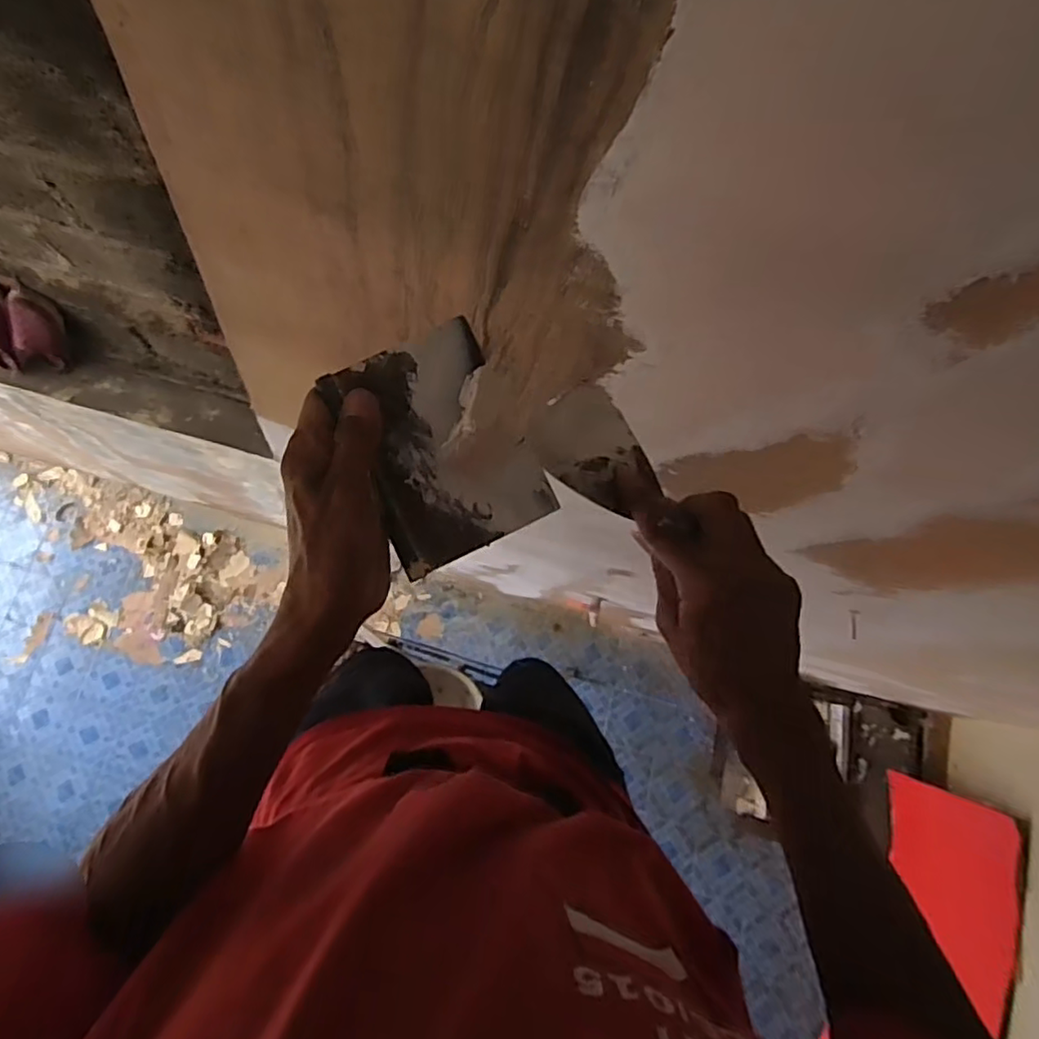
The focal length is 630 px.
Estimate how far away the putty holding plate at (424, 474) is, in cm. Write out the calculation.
Edge pixels: (385, 350), (483, 547)
Physical size ≈ 11.9 cm
Size in the image = sqrt((483 - 385)^2 + (547 - 350)^2) = 220 px
Distance from the camera = focal length * physical size / size in the image = 630 * 11.9 / 220 = 34.1 cm
